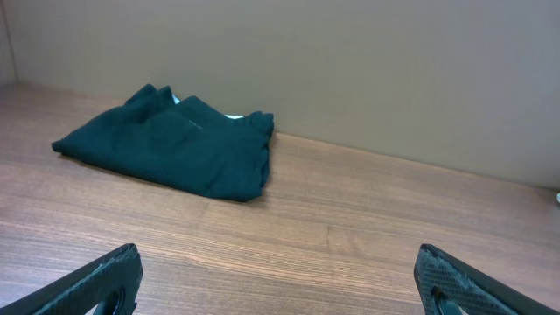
(1) How far off is the spot at column 135, row 209 from the spot at column 528, row 258 (inches)? Just the number.
Solution: 22.4
(2) How far is the spot at column 226, row 233 from where the picture was taken (inches)? Just the number.
Solution: 13.5
(3) Camera-to-spot at column 528, row 258 range (inches)? Just the number.
Solution: 16.9
(4) what's the real distance the spot at column 427, row 290 to the spot at column 287, row 164
Give it in inches. Just the number.
Solution: 17.1
(5) Estimate depth: the spot at column 192, row 241. Give it in inches. Just the number.
Solution: 12.6
(6) Does the gap between the lens and the spot at column 287, row 164 exceed 9 in? Return a boolean.
Solution: True
(7) Is the spot at column 135, row 209 more remote from the camera than the spot at column 480, row 252? Return a boolean.
Solution: False
